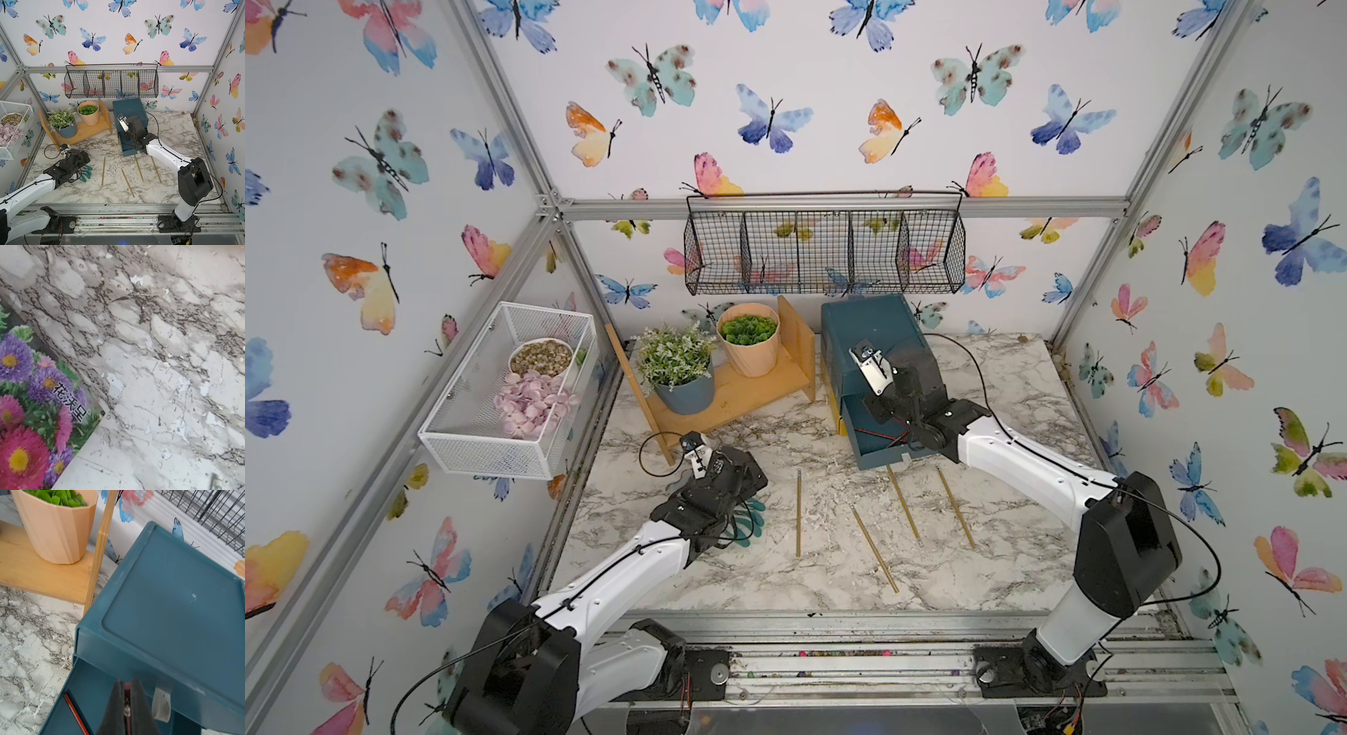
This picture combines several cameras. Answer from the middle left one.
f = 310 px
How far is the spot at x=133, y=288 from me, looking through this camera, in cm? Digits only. 25.5
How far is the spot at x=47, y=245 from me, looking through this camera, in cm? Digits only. 22.8
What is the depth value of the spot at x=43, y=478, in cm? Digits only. 17.3
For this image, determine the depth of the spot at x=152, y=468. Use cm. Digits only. 22.3
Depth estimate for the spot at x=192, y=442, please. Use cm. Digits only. 24.3
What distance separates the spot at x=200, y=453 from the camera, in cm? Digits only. 24.4
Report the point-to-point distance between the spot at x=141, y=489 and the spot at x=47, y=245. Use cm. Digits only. 17.8
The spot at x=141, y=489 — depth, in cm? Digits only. 21.5
